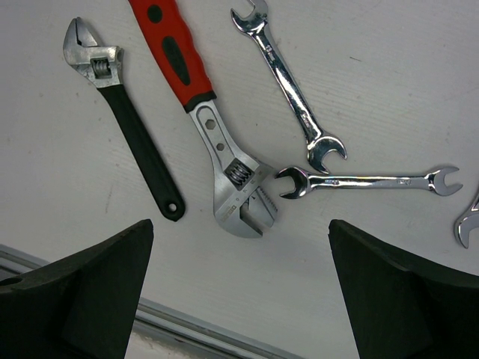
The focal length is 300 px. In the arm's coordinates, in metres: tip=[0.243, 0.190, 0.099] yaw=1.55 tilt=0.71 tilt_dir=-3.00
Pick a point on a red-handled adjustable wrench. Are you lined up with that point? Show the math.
Red-handled adjustable wrench: pixel (243, 207)
Going straight down, the gripper lands at: (256, 192)
Offset right in the picture ≈ -0.012 m
Offset up in the picture ≈ -0.014 m
Picture right, in the arm's axes = (cos(yaw), sin(yaw)) = (cos(1.55), sin(1.55)) = (0.021, 1.000)
Picture up, in the arm's axes = (-sin(yaw), cos(yaw)) = (-1.000, 0.021)
Move = offset right × picture right + offset up × picture up = -0.012 × (0.021, 1.000) + (-0.014) × (-1.000, 0.021) = (0.014, -0.012) m
Goal = tip + move = (0.243, 0.190) + (0.014, -0.012) = (0.257, 0.178) m
Length of the move = √(0.014² + (-0.012)²) = 0.018 m
Lined up (within 0.02 m)? 0.018 < 0.02, so yes
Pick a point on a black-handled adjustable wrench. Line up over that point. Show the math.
Black-handled adjustable wrench: pixel (99, 63)
Going straight down, the gripper lands at: (256, 192)
Offset right in the picture ≈ -0.132 m
Offset up in the picture ≈ 0.109 m
Picture right, in the arm's axes = (cos(yaw), sin(yaw)) = (cos(1.55), sin(1.55)) = (0.021, 1.000)
Picture up, in the arm's axes = (-sin(yaw), cos(yaw)) = (-1.000, 0.021)
Move = offset right × picture right + offset up × picture up = -0.132 × (0.021, 1.000) + 0.109 × (-1.000, 0.021) = (-0.112, -0.130) m
Goal = tip + move = (0.243, 0.190) + (-0.112, -0.130) = (0.131, 0.060) m
Length of the move = √((-0.112)² + (-0.130)²) = 0.172 m
Already lined up (within 0.02 m)? 0.172 ≥ 0.02, so no
